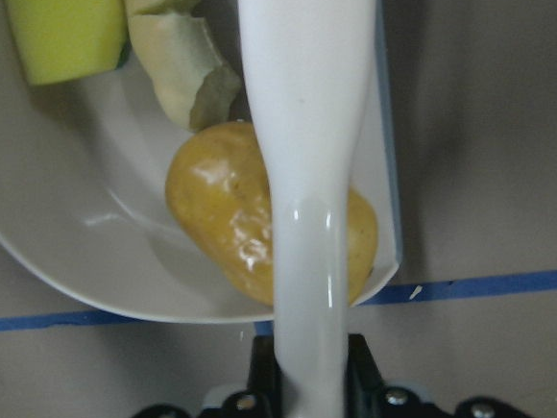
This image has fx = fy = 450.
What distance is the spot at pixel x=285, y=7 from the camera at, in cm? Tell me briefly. I'd estimate 11.3 centimetres.
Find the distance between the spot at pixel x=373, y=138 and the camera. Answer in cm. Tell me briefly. The spot at pixel x=373, y=138 sits about 19.5 centimetres away.
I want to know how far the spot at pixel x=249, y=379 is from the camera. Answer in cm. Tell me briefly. The spot at pixel x=249, y=379 sits about 13.0 centimetres away.
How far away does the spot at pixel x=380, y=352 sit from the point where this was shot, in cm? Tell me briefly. Approximately 23.8 centimetres.
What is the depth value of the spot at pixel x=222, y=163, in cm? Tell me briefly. 16.1 centimetres, roughly.
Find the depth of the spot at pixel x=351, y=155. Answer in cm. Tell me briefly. 12.6 centimetres or so.
